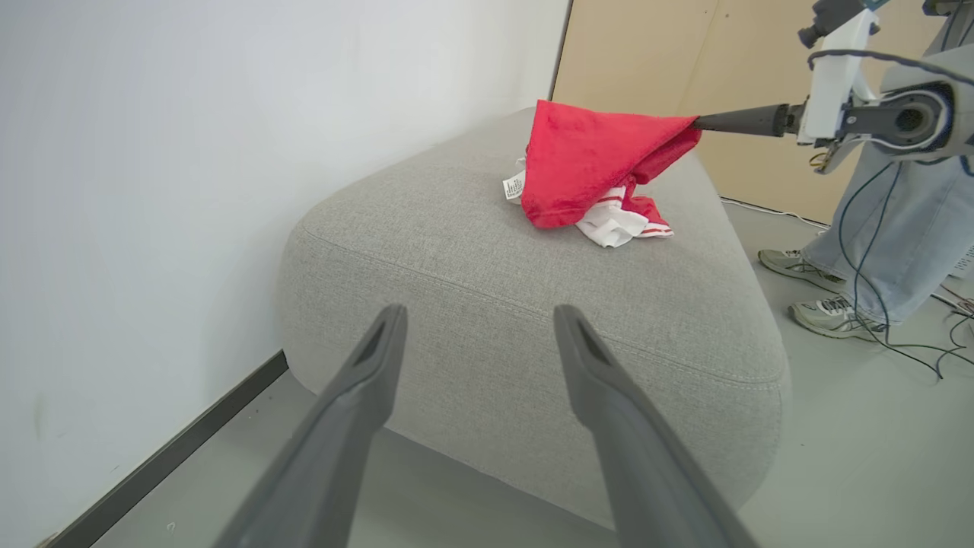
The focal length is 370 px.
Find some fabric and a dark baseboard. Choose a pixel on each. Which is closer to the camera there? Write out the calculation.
Fabric: at (482, 276), depth ≈ 33.4 cm
Dark baseboard: at (133, 488), depth ≈ 41.4 cm
Compare the depths: 33.4 < 41.4
Answer: fabric
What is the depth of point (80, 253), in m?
0.30
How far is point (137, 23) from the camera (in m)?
0.28
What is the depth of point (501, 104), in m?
1.14
